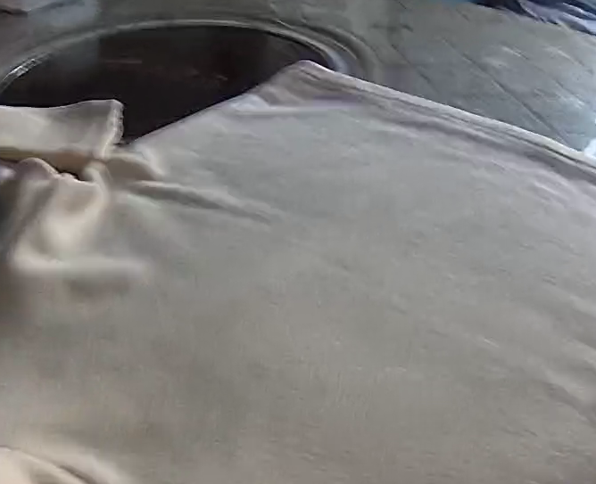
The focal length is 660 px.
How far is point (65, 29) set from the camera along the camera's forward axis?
0.543m

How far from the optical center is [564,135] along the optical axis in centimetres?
37.0

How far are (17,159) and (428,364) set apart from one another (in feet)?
0.700

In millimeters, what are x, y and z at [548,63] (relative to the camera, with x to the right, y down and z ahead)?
(193, -147, 487)

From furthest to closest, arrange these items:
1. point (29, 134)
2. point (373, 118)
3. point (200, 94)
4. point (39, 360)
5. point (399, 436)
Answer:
1. point (200, 94)
2. point (373, 118)
3. point (29, 134)
4. point (39, 360)
5. point (399, 436)

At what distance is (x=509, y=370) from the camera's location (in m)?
0.197

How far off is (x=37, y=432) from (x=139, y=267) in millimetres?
81

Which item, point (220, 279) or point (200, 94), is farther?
point (200, 94)

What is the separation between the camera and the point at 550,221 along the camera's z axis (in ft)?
0.895

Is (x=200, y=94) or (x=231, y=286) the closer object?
(x=231, y=286)

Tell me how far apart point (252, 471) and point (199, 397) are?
31mm

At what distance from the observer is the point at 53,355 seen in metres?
0.198

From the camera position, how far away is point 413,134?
339 mm

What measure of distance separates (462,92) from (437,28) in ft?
0.512

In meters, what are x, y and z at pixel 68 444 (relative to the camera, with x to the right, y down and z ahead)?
(-0.064, 0.054, 0.169)

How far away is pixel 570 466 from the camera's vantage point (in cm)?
16.4

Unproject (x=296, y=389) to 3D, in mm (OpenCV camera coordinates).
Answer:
(0, 43, 190)

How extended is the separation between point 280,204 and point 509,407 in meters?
0.132

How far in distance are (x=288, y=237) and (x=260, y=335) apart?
5.8 cm

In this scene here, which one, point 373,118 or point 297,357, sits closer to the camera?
point 297,357

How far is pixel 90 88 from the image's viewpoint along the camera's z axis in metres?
0.420

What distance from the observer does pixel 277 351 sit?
20.3 centimetres

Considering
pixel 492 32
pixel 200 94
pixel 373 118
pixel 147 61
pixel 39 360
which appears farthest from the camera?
pixel 492 32
